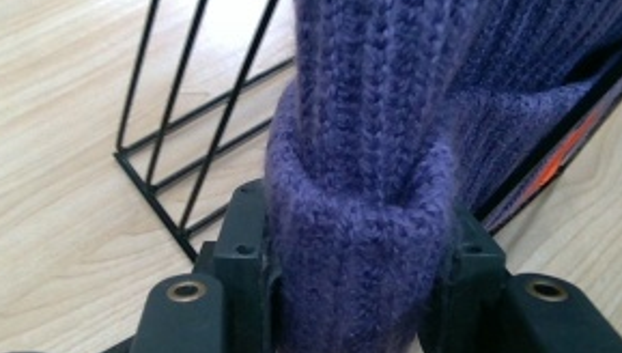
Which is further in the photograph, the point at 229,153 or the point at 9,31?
the point at 9,31

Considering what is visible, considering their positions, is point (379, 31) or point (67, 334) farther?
point (67, 334)

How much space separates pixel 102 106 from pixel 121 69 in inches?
1.19

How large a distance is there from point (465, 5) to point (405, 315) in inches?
1.90

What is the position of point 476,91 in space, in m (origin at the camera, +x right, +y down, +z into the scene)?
(0.030, -0.015, 0.086)

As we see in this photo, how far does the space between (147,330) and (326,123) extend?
1.50 inches

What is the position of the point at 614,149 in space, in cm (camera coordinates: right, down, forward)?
(17.8, -1.6, 28.2)

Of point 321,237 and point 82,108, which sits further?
point 82,108

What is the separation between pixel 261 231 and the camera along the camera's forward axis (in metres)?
0.080

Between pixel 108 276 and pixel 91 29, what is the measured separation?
0.175m

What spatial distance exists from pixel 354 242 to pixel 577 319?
32 millimetres

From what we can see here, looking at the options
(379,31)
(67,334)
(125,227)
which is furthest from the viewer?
(125,227)

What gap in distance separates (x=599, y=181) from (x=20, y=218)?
0.310 metres

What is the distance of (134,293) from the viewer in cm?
21.0

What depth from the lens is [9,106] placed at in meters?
0.262

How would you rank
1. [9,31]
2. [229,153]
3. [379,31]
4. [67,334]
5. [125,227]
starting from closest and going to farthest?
[379,31]
[67,334]
[125,227]
[229,153]
[9,31]

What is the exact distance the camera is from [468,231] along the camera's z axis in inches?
3.09

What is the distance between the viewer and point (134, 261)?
0.717 ft

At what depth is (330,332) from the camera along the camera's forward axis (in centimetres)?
7.9

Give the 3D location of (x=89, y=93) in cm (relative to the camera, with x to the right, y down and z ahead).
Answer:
(-13.1, -4.9, 27.1)

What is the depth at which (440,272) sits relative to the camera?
7.6 cm

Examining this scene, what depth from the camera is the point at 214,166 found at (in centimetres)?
25.1

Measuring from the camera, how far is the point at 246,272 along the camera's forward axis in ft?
0.240
